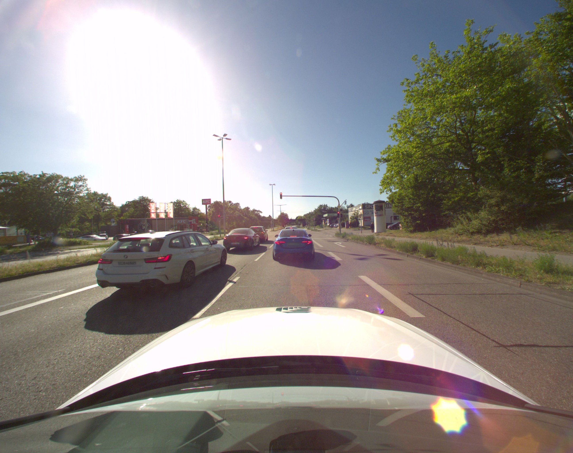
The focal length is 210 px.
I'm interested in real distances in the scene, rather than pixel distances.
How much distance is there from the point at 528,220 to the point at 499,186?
2292 mm

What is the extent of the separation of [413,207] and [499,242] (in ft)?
29.5

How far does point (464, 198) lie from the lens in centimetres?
1383

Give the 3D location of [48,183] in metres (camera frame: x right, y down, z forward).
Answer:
(-26.30, -4.50, 23.35)

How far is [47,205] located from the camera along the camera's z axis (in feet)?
72.4

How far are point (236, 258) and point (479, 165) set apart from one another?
17821mm

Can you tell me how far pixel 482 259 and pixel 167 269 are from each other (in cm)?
945

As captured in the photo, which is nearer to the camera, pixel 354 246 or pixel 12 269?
pixel 12 269

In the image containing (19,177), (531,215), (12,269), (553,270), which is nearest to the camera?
(553,270)

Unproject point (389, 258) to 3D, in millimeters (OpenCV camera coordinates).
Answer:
(4546, 1505, 9876)

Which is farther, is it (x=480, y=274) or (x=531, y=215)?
(x=531, y=215)

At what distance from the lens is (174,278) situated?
16.4 ft

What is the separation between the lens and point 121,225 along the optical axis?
2646 inches

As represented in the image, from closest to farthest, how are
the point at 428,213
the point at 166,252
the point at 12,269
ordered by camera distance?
the point at 166,252 < the point at 12,269 < the point at 428,213

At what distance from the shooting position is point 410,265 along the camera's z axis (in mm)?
8148

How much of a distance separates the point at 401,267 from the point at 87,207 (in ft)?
115

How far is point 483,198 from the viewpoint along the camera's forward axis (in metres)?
13.1

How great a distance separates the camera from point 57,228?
24.4 meters

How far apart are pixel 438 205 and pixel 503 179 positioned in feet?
16.3

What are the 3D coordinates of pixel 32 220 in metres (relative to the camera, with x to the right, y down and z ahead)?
(-27.09, -0.51, 22.50)

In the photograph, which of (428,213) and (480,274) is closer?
(480,274)

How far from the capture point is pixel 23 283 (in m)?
6.46

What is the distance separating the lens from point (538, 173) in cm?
1139
